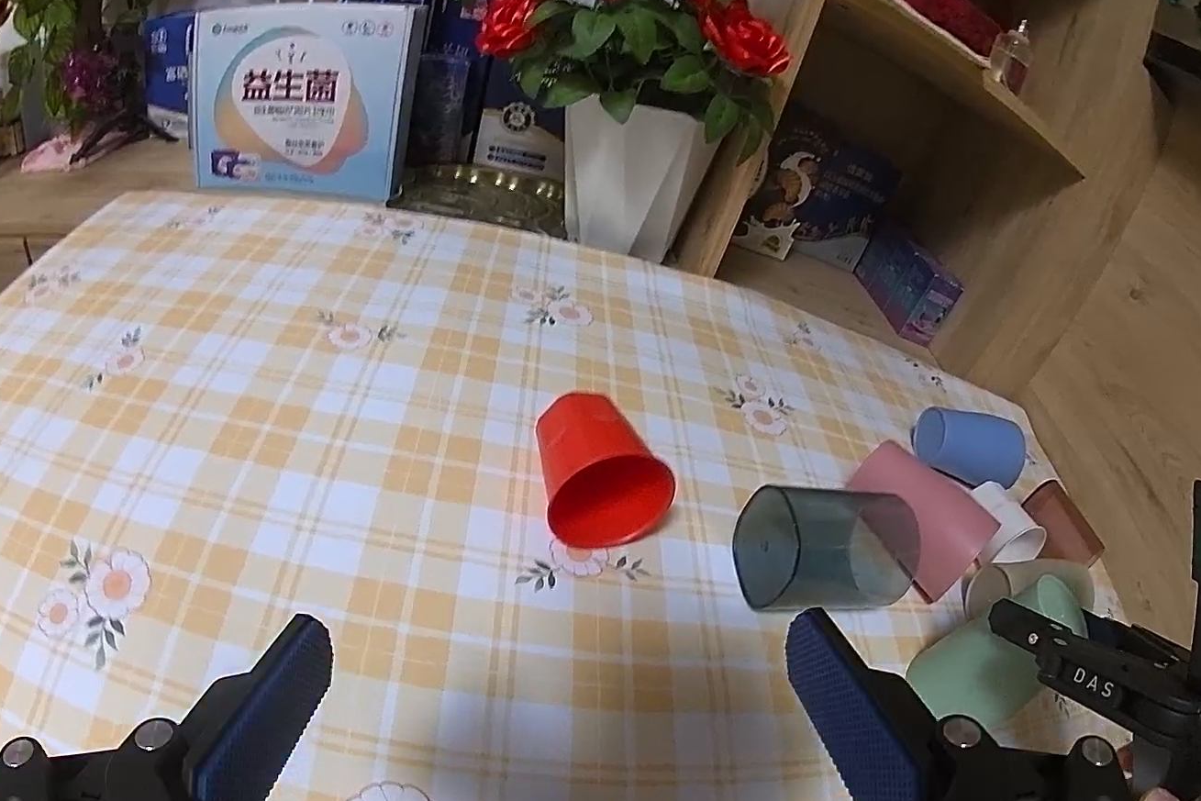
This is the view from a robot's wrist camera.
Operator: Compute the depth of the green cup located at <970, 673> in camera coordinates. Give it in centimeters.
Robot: Somewhere near 23.4 cm.
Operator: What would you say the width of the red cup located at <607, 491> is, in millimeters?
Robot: 60 mm or so.
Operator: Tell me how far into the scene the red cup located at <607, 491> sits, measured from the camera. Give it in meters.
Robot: I'd say 0.314 m.
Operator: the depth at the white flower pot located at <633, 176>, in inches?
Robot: Its depth is about 19.9 in.
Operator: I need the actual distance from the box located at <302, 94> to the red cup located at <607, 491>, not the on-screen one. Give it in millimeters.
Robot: Straight line: 559 mm.
